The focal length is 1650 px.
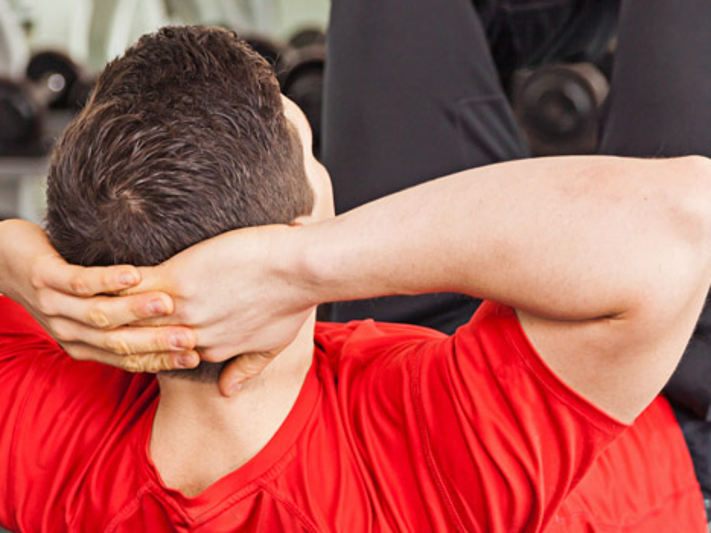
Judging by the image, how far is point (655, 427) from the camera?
1.27 m

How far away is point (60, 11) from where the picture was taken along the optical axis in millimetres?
5259

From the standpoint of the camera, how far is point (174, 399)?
103 centimetres

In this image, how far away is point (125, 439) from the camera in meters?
1.10

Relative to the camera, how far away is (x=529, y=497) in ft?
3.34

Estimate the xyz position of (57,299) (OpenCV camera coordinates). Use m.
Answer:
(-0.17, 0.02, 0.94)

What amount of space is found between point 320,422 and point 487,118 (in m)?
0.47

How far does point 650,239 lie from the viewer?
3.00 feet

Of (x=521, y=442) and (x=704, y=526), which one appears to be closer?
(x=521, y=442)

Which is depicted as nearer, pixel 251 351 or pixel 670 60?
pixel 251 351

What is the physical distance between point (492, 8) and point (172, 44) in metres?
0.60

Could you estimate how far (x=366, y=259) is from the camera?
0.93m

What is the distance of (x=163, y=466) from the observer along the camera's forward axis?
3.44 ft

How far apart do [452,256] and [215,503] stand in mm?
229

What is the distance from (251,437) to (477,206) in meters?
0.22

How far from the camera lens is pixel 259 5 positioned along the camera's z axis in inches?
229

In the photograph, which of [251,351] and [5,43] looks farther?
[5,43]

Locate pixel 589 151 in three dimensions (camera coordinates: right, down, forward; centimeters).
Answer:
(42, -21, 297)

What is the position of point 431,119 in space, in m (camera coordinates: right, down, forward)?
(0.07, -0.13, 1.42)

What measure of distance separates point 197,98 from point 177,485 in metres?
0.26

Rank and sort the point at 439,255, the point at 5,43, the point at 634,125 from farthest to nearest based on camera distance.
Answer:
the point at 5,43 → the point at 634,125 → the point at 439,255

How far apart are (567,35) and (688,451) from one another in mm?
482

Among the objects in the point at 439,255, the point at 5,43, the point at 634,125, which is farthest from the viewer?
the point at 5,43
